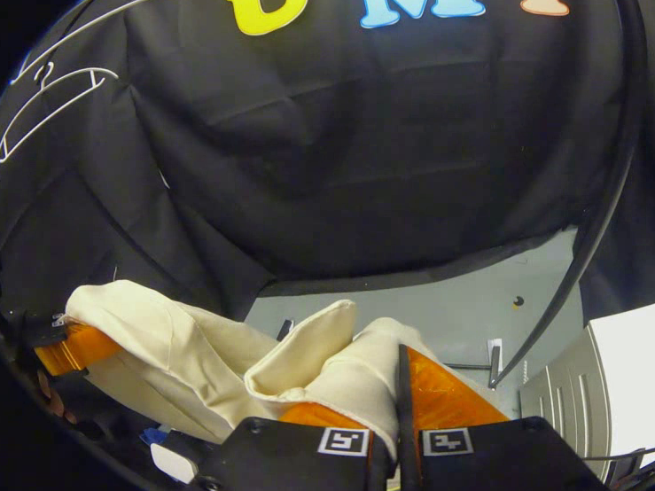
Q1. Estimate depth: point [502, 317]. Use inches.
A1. 36.2 inches

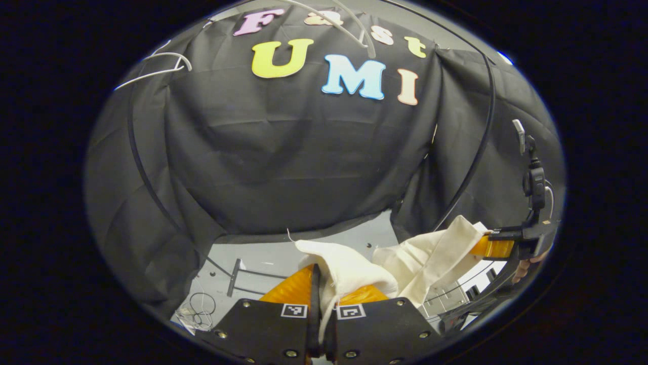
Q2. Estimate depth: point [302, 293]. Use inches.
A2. 3.4 inches

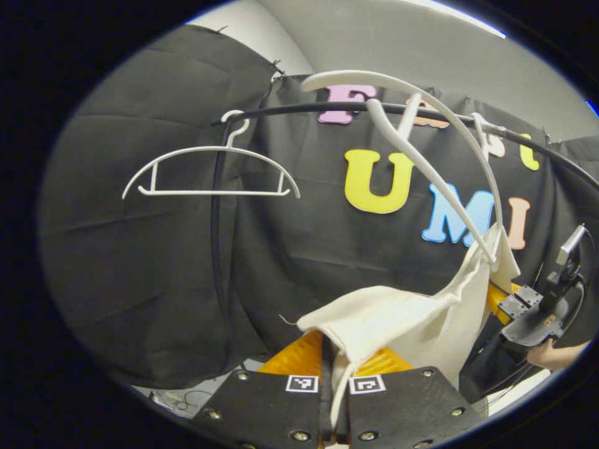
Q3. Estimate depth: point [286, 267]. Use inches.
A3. 32.8 inches

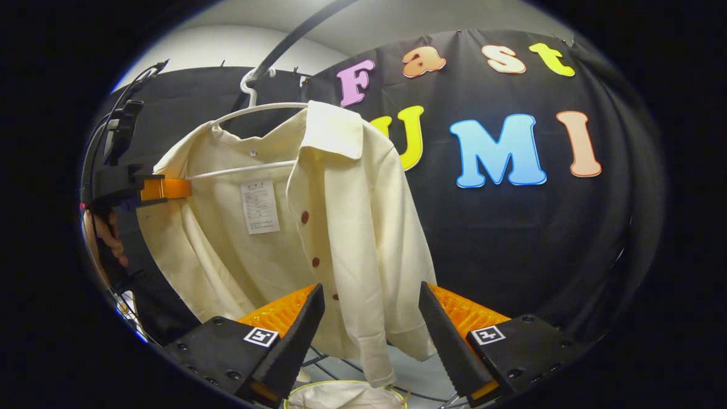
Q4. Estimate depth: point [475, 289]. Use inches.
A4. 25.0 inches

